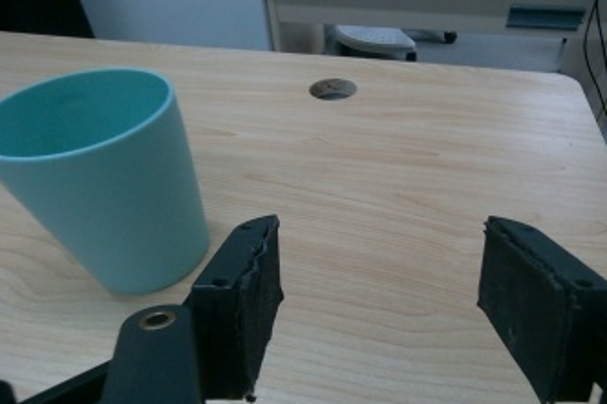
What's the camera depth reading for the teal cup?

6.8 inches

From the image, estimate how long the teal cup really is.

4.8 inches

